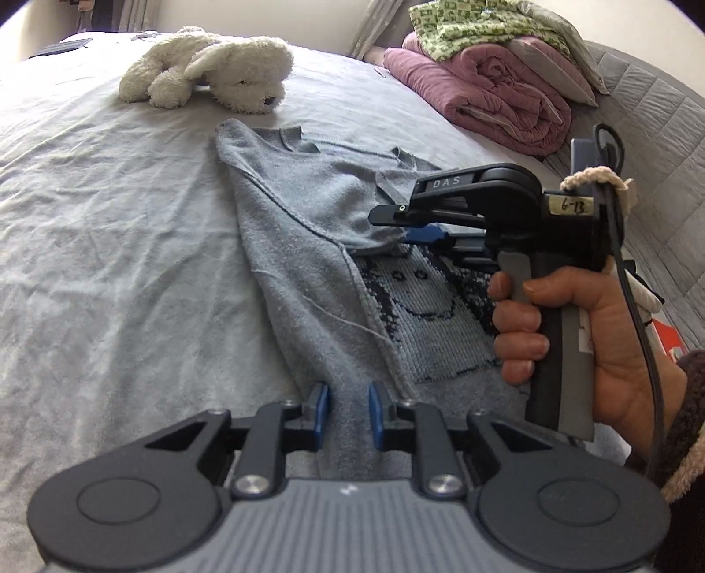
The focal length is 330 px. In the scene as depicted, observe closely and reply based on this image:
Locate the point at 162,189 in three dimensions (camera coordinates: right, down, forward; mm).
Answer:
(-154, -100, 230)

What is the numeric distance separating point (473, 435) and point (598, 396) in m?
0.113

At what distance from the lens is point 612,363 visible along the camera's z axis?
134 millimetres

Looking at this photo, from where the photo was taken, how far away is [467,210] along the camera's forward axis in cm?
18.8

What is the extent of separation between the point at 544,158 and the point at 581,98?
0.288 m

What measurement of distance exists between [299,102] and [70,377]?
53.0 cm

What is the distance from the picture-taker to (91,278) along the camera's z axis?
0.522ft

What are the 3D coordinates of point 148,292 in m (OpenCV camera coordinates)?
(-0.118, -0.011, 0.170)

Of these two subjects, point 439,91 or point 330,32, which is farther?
point 330,32

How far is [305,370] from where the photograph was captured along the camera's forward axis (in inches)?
6.69

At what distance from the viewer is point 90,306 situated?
148 millimetres

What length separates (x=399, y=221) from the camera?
239 mm

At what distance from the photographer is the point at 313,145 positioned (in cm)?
34.5

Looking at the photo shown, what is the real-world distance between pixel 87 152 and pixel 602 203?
1.390ft

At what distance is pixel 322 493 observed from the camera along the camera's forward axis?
2.41 inches

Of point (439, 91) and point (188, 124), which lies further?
point (439, 91)

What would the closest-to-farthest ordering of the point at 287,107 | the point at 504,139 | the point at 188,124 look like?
the point at 188,124 < the point at 287,107 < the point at 504,139
